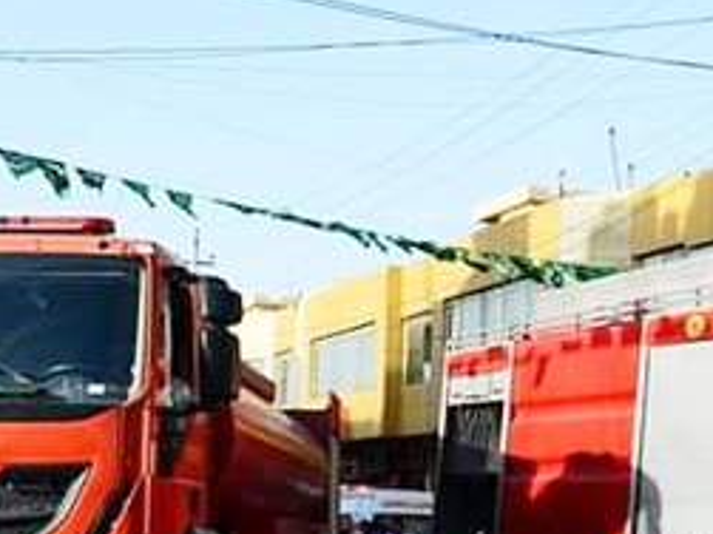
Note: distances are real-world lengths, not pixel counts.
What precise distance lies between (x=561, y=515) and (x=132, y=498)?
4.08 m

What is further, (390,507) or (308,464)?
(390,507)

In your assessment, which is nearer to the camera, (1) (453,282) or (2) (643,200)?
(2) (643,200)

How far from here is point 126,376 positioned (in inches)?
355

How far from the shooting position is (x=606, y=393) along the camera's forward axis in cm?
1156

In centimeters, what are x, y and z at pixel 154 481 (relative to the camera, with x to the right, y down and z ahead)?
(-99, 106, 893)

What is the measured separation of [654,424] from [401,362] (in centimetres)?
3872

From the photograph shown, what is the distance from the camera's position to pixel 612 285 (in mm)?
11838

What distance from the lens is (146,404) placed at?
898cm

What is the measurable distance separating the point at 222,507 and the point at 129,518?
268 centimetres

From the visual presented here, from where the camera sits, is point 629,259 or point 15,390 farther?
point 629,259

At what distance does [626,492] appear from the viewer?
36.3 ft

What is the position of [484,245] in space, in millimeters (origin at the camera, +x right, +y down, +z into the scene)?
(3247, -543, 45305)

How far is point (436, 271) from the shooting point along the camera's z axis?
154ft

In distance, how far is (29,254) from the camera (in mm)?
9388

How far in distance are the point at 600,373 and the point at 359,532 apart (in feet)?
25.8

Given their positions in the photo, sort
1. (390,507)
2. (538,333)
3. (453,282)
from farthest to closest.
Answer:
(453,282) → (390,507) → (538,333)

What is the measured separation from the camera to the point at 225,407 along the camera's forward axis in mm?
10486

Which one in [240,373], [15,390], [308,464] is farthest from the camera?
[308,464]

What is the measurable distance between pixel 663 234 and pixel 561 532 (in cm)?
2411

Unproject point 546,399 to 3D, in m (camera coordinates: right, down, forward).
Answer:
(1.33, 0.93, 12.45)

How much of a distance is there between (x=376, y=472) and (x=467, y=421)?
1508 inches

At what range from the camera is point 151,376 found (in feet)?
29.8
